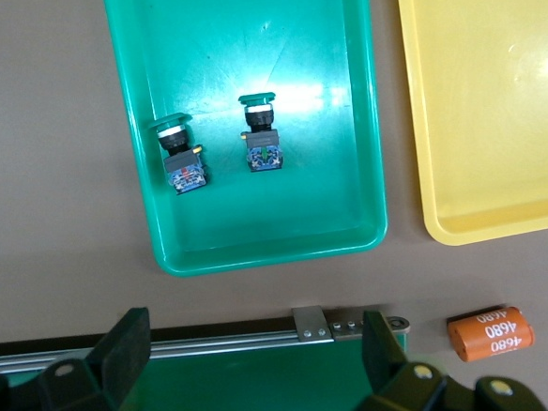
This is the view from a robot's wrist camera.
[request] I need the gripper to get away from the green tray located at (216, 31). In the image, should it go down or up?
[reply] down
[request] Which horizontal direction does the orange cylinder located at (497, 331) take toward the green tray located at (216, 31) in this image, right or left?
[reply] left
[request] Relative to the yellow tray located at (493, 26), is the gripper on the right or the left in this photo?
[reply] left
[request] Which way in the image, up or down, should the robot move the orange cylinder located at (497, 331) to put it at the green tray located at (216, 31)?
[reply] up
